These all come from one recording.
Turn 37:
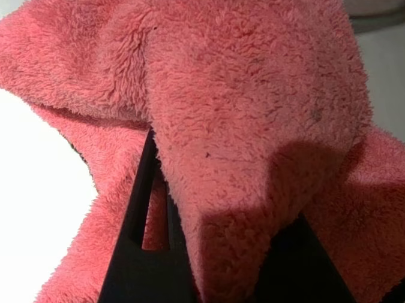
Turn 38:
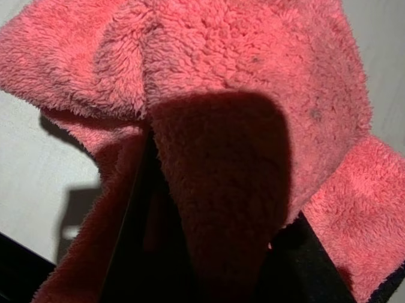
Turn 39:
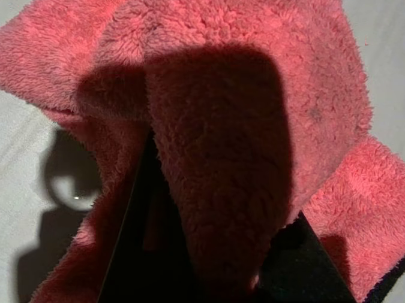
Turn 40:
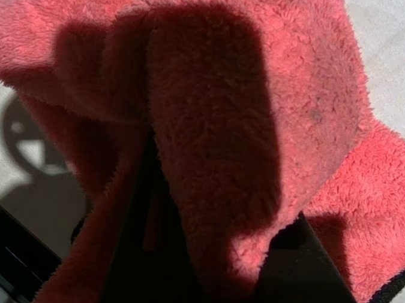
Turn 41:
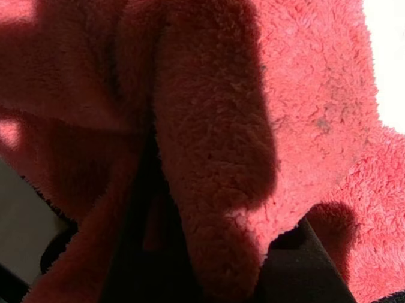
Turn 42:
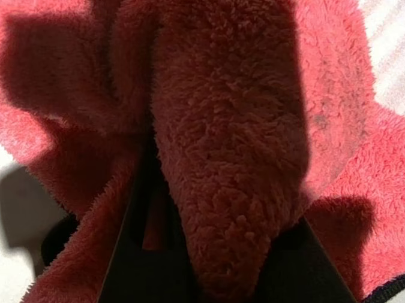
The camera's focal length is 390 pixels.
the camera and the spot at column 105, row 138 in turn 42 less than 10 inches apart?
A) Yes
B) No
A

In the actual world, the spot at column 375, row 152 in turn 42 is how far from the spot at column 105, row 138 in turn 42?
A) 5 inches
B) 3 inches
B

